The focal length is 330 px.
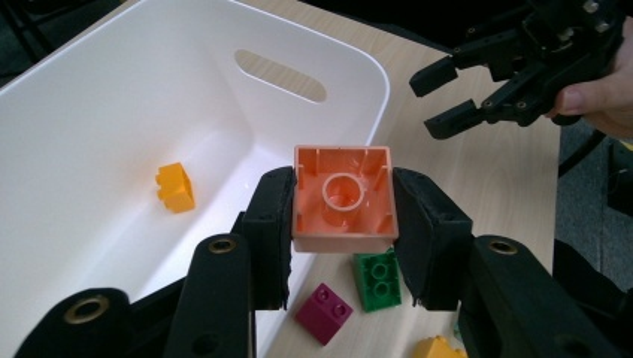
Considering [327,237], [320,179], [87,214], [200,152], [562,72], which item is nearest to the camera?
[327,237]

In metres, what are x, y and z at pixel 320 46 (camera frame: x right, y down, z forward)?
(0.003, -0.090, 0.220)

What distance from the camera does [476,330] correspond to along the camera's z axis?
6.8 centimetres

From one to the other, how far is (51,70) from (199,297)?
0.201 meters

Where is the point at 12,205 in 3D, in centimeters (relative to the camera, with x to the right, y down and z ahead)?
(-18.2, 1.5, 19.3)

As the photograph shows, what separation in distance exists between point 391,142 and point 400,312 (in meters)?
0.180

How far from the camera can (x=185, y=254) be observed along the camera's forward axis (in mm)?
277

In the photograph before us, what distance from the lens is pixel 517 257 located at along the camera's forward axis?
65 millimetres

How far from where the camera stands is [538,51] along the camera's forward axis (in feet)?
0.773

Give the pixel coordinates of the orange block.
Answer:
(344, 199)

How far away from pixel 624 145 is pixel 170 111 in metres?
1.641

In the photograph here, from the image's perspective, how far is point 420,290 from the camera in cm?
8.0

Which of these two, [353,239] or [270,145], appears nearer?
[353,239]

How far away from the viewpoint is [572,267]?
37.7 centimetres

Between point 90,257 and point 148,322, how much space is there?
25.1cm

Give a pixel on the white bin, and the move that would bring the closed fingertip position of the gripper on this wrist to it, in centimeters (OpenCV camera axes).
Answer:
(90, 133), offset (-16.7, -4.0, 11.1)

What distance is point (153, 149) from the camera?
28.7 cm

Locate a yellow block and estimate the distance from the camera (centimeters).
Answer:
(175,187), 27.2 centimeters

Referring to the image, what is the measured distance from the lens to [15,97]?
0.173 meters

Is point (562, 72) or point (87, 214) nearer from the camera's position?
point (562, 72)
